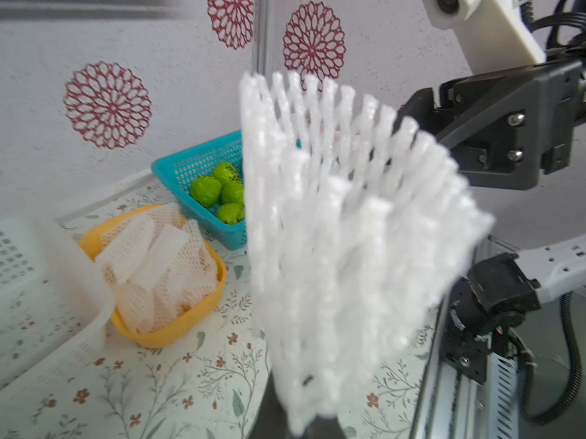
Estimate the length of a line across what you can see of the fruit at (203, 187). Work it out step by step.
Physical size ≈ 6.5 cm
Edges: (195, 180), (218, 199)
Size in the image = √((218 - 195)² + (199 - 180)²) = 30 px
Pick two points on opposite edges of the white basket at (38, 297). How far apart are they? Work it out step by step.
Physical size ≈ 23.5 cm
Edges: (39, 219), (39, 400)
Size in the image = 400 - 219 = 181 px
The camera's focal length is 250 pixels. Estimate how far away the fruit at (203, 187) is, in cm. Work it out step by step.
Distance from the camera = focal length × physical size / size in the image = 250 × 6.5 / 30 = 54.2 cm
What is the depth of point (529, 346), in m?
0.45
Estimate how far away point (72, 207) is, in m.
0.54
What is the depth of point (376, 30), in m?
0.59
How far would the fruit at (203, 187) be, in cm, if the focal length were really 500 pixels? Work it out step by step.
Distance from the camera = focal length × physical size / size in the image = 500 × 6.5 / 30 = 108.3 cm
